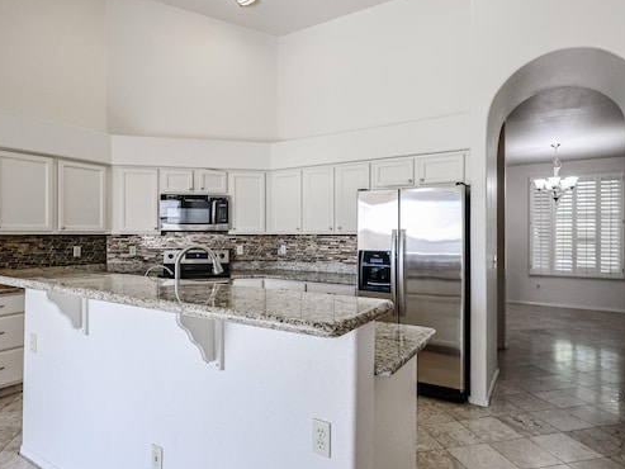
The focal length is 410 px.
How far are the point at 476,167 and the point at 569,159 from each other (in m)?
5.66

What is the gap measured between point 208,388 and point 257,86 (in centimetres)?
466

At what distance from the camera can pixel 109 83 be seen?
15.6 ft

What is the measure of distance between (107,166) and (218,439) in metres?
3.91

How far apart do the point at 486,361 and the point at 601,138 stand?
4896 mm

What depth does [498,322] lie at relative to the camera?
5.08 meters

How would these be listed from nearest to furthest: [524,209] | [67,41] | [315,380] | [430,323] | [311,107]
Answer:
[315,380] < [430,323] < [67,41] < [311,107] < [524,209]

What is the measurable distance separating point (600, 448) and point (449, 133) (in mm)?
2680

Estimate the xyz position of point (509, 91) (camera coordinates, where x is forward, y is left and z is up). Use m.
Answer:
(3.40, -1.62, 1.18)

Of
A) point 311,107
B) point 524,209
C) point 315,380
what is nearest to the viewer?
point 315,380

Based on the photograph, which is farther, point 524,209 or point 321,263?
point 524,209

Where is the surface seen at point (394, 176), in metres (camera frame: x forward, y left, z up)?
(4.23, -0.85, 0.59)

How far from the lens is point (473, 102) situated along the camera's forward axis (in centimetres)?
338

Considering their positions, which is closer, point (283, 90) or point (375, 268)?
point (375, 268)

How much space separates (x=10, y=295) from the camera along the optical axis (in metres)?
3.42

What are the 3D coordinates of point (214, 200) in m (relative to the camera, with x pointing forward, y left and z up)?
(4.80, 1.15, 0.40)

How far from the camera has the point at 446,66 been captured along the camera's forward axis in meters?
4.40

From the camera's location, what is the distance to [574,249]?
7.87 meters

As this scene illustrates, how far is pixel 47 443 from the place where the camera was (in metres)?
2.31

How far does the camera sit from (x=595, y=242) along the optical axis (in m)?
7.66

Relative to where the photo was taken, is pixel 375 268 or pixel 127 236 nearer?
pixel 375 268

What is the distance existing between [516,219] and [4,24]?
8.67m

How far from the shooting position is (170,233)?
194 inches
